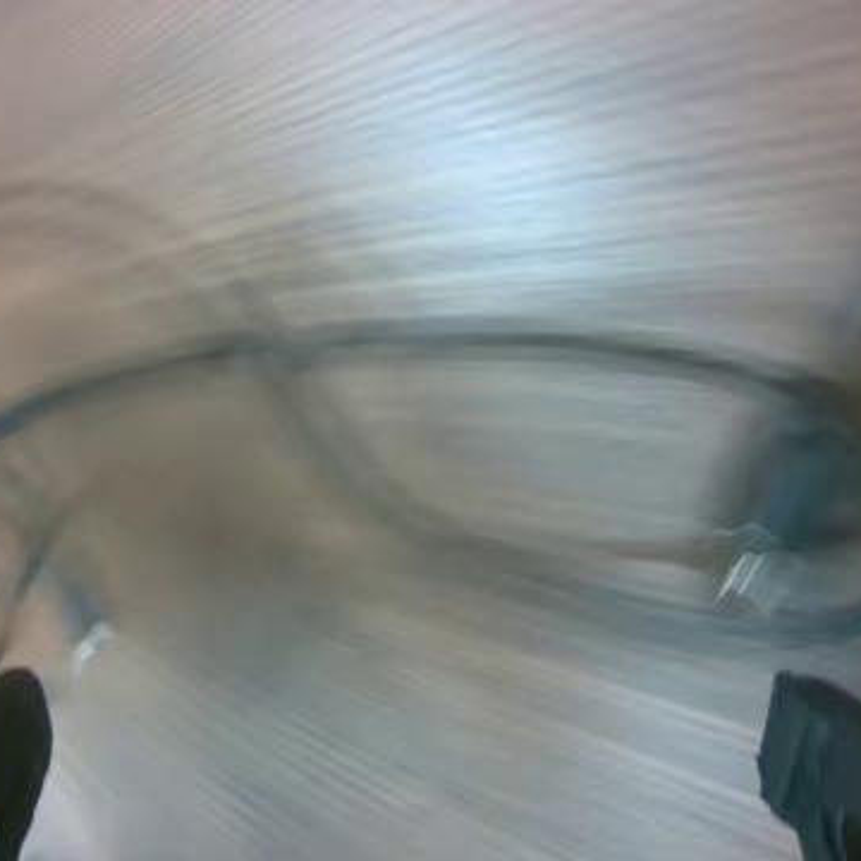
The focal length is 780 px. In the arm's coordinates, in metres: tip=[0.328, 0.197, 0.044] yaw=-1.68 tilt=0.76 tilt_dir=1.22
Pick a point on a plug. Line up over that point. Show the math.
Plug: pixel (766, 556)
Where the gripper would land: (632, 573)
Offset right in the image ≈ 0.022 m
Offset up in the image ≈ 0.010 m
Image right, in the arm's axes = (cos(yaw), sin(yaw)) = (cos(-1.68), sin(-1.68)) = (-0.109, -0.994)
Image up, in the arm's axes = (-sin(yaw), cos(yaw)) = (0.994, -0.109)
Move = offset right · image right + offset up · image up = 0.022 · (-0.109, -0.994) + 0.010 · (0.994, -0.109) = (0.008, -0.023) m
Goal = tip + move = (0.328, 0.197) + (0.008, -0.023) = (0.336, 0.174) m
Length of the move = √(0.008² + (-0.023)²) = 0.024 m
Lined up before moving (within 0.02 m)? 0.024 ≥ 0.02, so no
